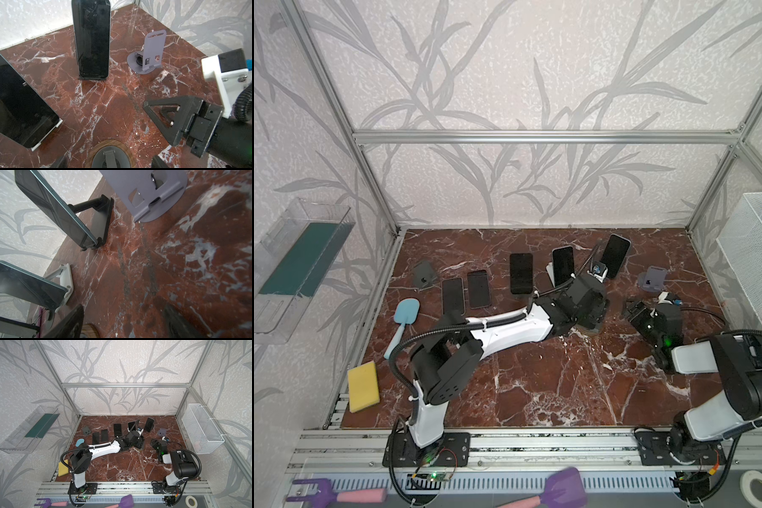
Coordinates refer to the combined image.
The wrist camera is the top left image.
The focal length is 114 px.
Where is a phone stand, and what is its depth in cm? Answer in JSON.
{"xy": [94, 154], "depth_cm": 21.8}
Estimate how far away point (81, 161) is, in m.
0.218
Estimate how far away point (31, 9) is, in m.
0.343
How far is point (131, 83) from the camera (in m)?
0.306
